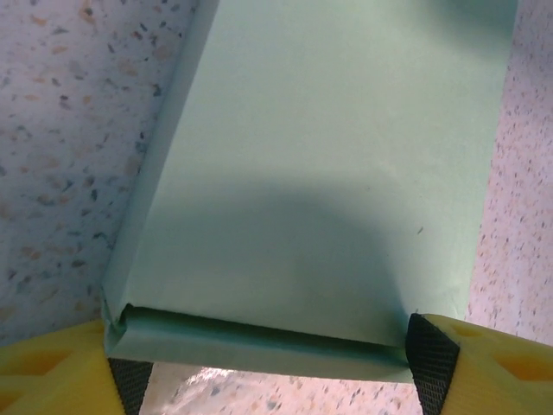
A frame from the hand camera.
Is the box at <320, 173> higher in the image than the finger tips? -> Yes.
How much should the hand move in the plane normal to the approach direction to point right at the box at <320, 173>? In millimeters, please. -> Go 10 millimeters right and 41 millimeters up.
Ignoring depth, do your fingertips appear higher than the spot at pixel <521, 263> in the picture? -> No.
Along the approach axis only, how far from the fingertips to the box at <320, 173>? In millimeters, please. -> Around 14 millimeters forward.
